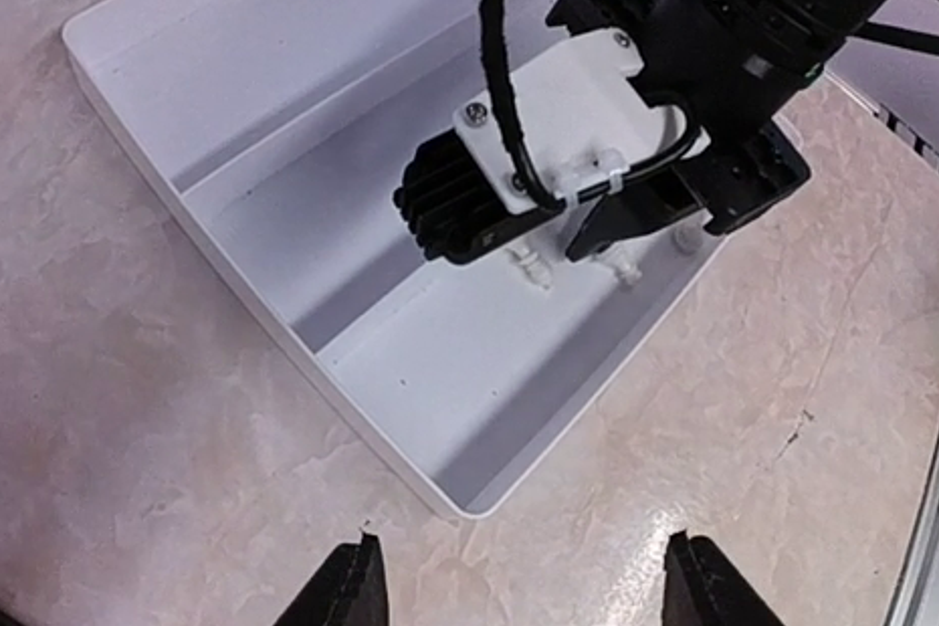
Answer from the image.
**Which way and how far, on each of its three axes, should the hand travel to reach the white tray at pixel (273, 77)? Reply in plain English.**
To get to the white tray: 4.5 inches left, 0.3 inches up and 10.1 inches forward.

